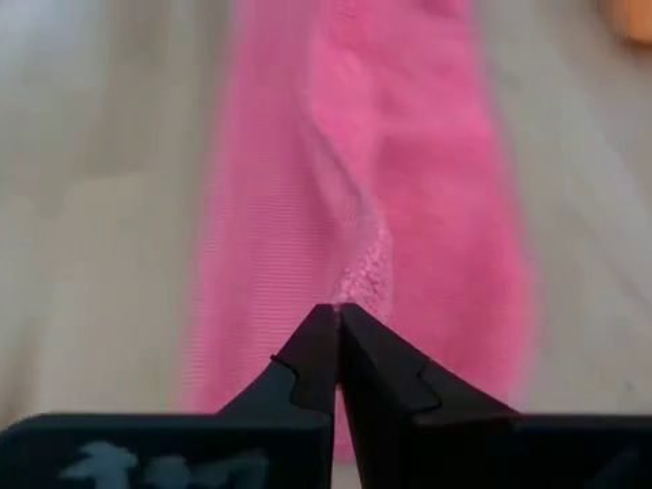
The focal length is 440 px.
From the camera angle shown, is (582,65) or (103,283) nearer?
(103,283)

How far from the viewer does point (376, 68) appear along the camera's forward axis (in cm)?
25.2

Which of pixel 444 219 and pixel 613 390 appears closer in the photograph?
pixel 613 390

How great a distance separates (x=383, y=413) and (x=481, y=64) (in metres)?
0.240

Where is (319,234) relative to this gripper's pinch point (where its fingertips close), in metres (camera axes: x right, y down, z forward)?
(-0.005, -0.024, 0.097)

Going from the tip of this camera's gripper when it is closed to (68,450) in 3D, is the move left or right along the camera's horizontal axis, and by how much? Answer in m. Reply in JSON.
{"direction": "left", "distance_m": 0.023}

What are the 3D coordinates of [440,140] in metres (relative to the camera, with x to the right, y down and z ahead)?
(0.058, -0.053, 0.229)

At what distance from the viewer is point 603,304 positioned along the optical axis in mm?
192

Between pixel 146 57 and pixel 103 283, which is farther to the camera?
pixel 146 57

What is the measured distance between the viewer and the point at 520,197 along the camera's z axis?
216mm

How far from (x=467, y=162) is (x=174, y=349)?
164 mm

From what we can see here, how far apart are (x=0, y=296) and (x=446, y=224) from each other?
0.690 ft

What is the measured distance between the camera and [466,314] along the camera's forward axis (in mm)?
189

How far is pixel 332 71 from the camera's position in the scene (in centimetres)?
24.8

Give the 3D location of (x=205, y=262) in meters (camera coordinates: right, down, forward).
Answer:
(-0.056, 0.009, 0.201)

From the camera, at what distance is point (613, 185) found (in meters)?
0.219

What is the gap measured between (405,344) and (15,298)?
0.194 metres

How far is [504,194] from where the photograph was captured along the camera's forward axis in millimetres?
216

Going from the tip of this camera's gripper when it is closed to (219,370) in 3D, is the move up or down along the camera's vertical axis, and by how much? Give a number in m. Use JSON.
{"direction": "down", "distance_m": 0.033}

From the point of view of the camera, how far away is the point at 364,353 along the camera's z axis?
0.079 meters

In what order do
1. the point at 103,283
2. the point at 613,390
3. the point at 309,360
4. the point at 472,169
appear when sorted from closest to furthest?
the point at 309,360 → the point at 613,390 → the point at 103,283 → the point at 472,169

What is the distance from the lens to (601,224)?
20.9 centimetres

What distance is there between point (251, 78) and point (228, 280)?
127mm

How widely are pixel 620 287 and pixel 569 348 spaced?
37 millimetres

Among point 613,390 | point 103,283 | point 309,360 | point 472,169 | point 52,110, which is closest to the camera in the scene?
point 309,360

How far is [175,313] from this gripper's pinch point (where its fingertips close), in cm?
10.7

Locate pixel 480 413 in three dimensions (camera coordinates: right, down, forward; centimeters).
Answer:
(2.0, 2.2, 5.8)
